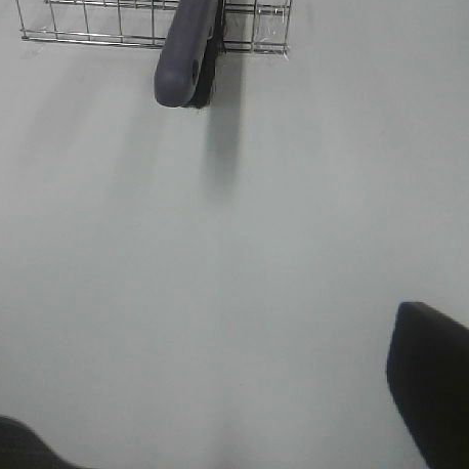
Question: Q: how far are the fingertips from the brush at (x=190, y=40)?
Answer: Approximately 27.4 centimetres.

